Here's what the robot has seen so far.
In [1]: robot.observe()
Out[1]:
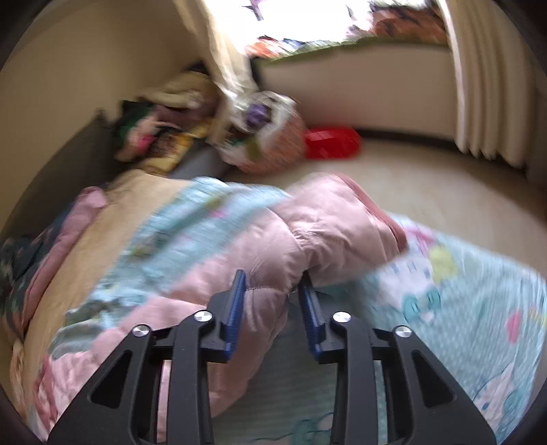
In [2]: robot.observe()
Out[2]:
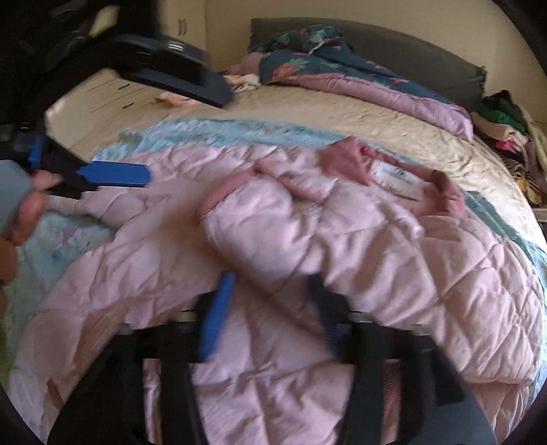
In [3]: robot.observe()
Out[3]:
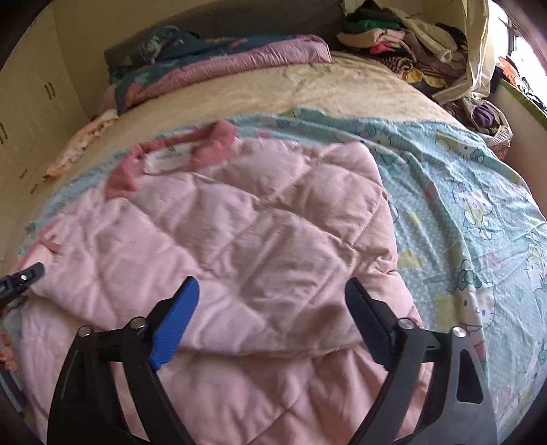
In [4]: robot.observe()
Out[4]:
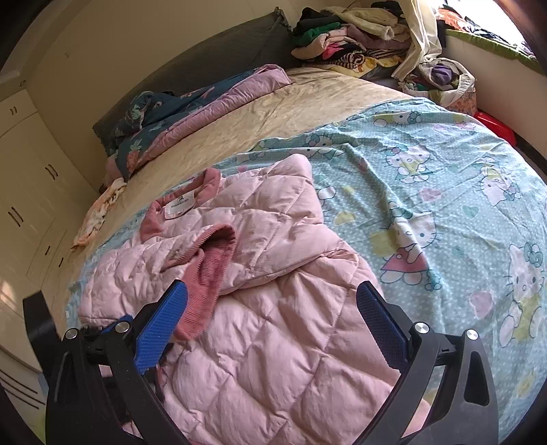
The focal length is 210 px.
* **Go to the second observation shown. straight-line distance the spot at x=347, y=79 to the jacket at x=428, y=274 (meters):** 1.020
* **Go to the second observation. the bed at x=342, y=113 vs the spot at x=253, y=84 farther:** spot at x=253, y=84
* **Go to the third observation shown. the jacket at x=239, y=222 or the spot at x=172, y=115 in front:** jacket at x=239, y=222
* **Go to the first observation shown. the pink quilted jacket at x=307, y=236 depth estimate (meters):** 0.127
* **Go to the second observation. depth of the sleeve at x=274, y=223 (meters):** 0.131
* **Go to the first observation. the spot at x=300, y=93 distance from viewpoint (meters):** 1.196
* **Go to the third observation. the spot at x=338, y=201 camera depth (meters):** 0.149
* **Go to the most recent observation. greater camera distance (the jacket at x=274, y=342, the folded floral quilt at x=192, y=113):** folded floral quilt
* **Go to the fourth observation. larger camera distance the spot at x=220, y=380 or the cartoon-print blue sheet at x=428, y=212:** cartoon-print blue sheet at x=428, y=212
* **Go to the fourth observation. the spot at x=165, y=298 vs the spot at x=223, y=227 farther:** spot at x=223, y=227
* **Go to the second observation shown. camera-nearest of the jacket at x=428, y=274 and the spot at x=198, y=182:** jacket at x=428, y=274
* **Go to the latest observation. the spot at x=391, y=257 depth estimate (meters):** 0.205
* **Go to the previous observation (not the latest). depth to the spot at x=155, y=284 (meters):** 0.128
